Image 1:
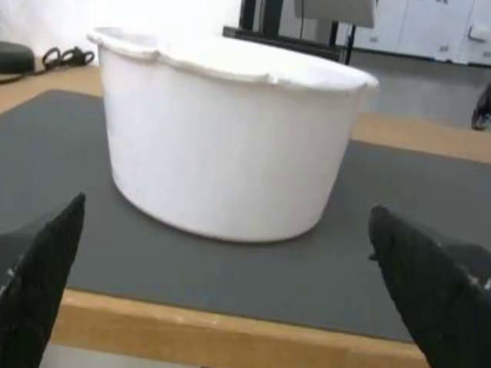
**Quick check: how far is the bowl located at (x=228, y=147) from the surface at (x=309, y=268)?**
3.6 in

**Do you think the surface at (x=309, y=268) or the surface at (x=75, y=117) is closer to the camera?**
The surface at (x=309, y=268)

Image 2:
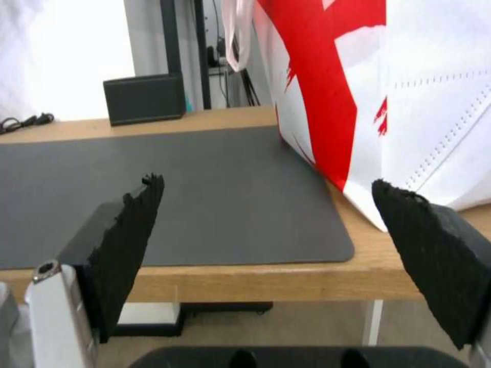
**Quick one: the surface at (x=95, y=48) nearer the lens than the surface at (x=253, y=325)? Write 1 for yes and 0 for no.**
1

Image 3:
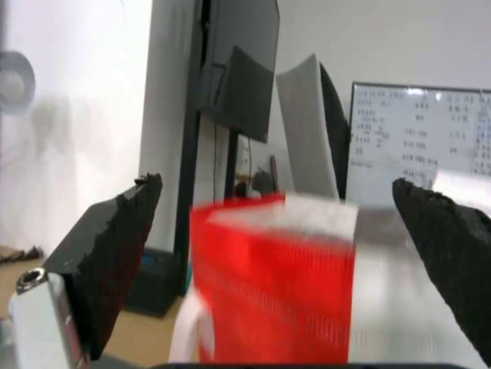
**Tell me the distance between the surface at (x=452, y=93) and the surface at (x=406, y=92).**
14.5 in

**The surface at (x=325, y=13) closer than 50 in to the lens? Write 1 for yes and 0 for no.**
0

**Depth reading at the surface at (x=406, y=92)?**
93.2 in

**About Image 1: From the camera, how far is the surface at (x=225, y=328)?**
8.5 in

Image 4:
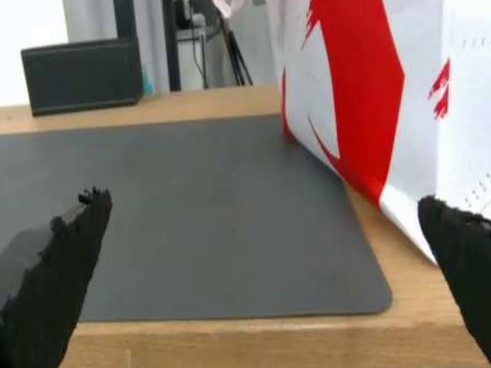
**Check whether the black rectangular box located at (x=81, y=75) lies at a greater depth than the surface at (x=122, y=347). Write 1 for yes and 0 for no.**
1

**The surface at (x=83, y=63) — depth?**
27.2 in

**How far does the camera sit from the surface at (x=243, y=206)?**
11.5 in

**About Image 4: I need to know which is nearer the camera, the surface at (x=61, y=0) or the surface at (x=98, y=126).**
The surface at (x=98, y=126)

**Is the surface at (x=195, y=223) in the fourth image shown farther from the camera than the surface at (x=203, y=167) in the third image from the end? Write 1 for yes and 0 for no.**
0

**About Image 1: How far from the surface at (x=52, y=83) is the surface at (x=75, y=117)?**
7.6 in

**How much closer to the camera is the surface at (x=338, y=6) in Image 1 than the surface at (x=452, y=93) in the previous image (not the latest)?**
14.6 in

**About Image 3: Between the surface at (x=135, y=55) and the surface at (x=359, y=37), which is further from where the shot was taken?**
The surface at (x=359, y=37)

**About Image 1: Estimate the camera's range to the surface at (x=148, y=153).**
10.0 in

